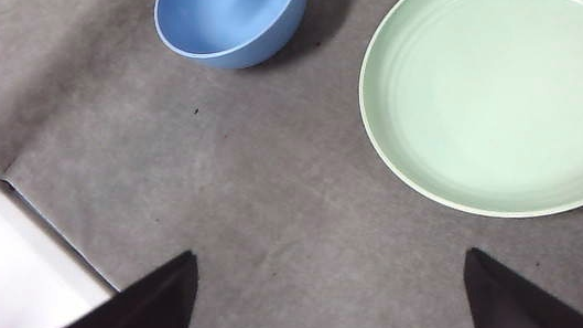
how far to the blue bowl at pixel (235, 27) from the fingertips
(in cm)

36.5

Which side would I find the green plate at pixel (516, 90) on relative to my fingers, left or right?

right

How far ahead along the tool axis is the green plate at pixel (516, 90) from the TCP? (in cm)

22.7

